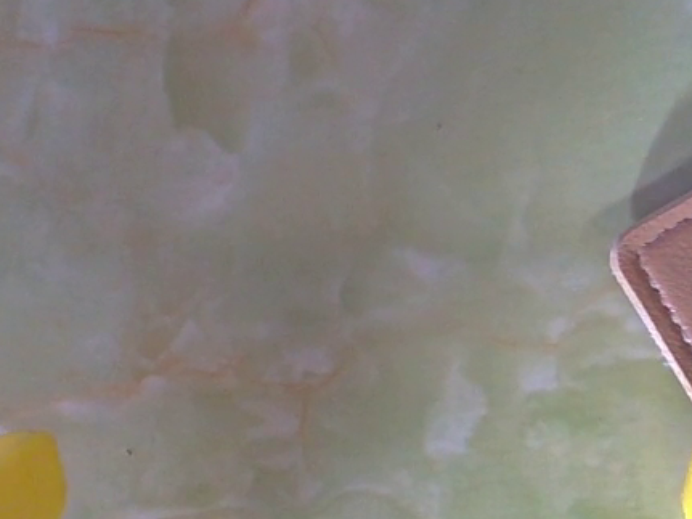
How far off is the surface at 459,420 from whoever took this picture?
Answer:
~10 cm.
In this picture, how far from the camera is the surface at 318,224?
Answer:
~10 cm.
Estimate depth: the surface at 394,209.
Answer:
~10 cm.
how far away is the surface at 480,453 from the camera in this shot
Answer:
~10 cm.
